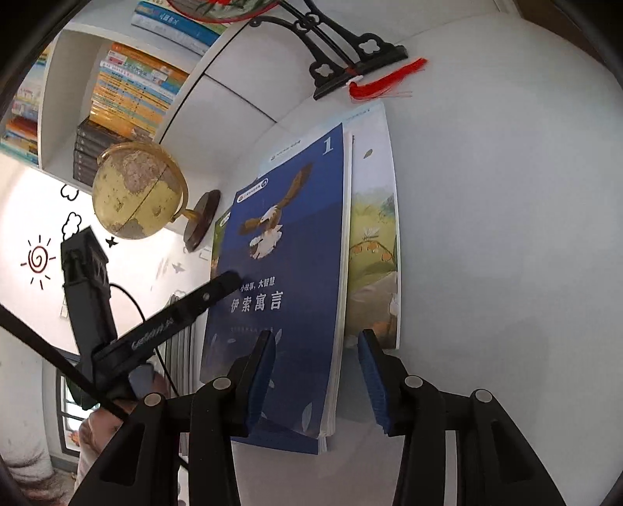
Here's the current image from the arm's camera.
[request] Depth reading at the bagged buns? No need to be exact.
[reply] I don't see any bagged buns in this image.
